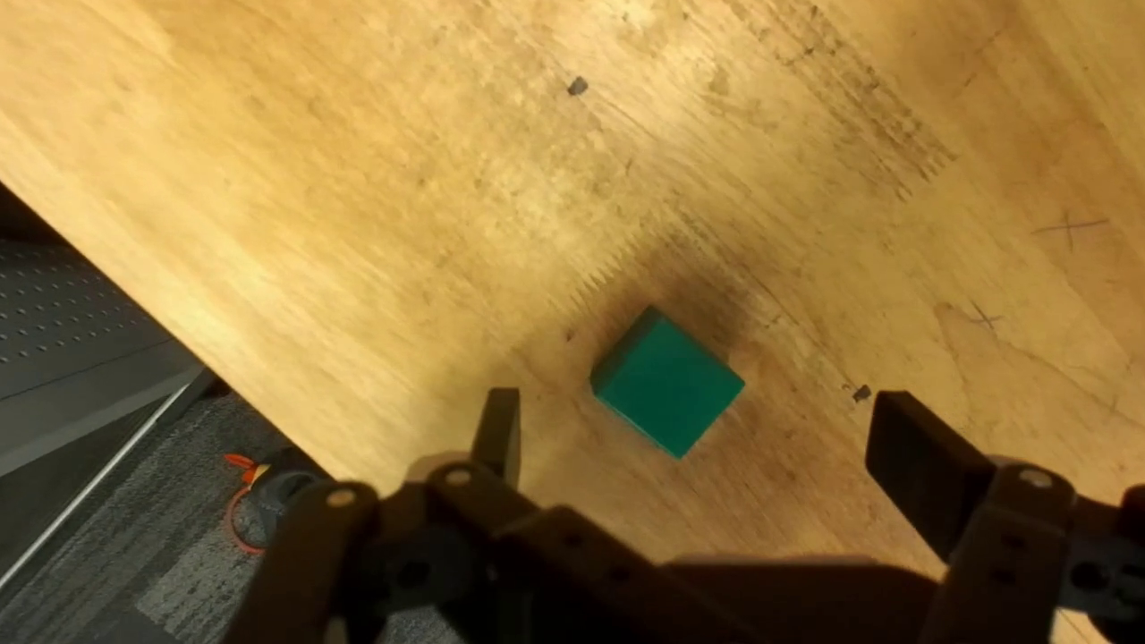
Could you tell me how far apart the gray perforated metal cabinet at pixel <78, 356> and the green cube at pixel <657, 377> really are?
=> about 77.5 cm
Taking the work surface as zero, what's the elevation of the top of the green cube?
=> about 2.5 cm
